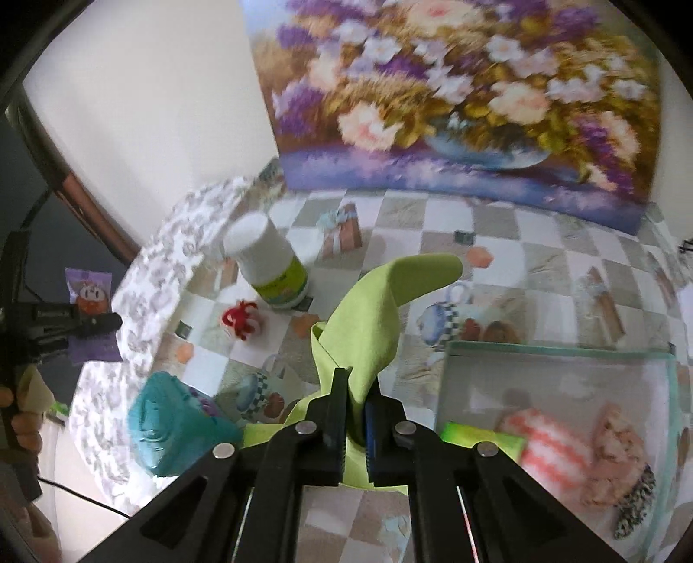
Work out how far the point at x=289, y=207 is from the camera's viewpoint. Tell me briefly.
About 40.0 centimeters.

Please give distance of the point at x=328, y=143 from the point at x=555, y=193. Tell me briefly.
Best guess: 33.3 centimeters.

How far back from the lens is the point at x=517, y=270? Tell me briefly.
It's about 25.2 centimeters away.

